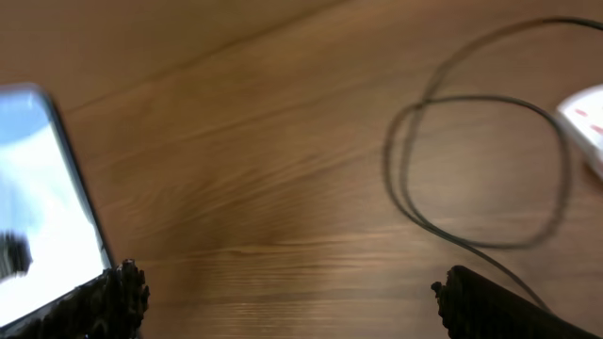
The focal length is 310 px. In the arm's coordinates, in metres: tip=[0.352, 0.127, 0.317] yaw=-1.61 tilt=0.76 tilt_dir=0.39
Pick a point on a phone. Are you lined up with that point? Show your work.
Phone: at (47, 212)
Spot straight below the gripper: (393, 255)
Error right in the picture: about -0.114 m
Error up in the picture: about 0.024 m
Picture right, in the arm's axes = (cos(yaw), sin(yaw)) = (cos(-1.61), sin(-1.61)) = (-0.039, -0.999)
Picture up, in the arm's axes = (-sin(yaw), cos(yaw)) = (0.999, -0.039)
Move = error right * picture right + error up * picture up = -0.114 * (-0.039, -0.999) + 0.024 * (0.999, -0.039) = (0.028, 0.113) m
New position = tip + move = (0.352, 0.127) + (0.028, 0.113) = (0.380, 0.240) m
Distance to move = sqrt(0.028^2 + 0.113^2) = 0.116 m
Lined up (within 0.02 m)? 0.116 >= 0.02, so no
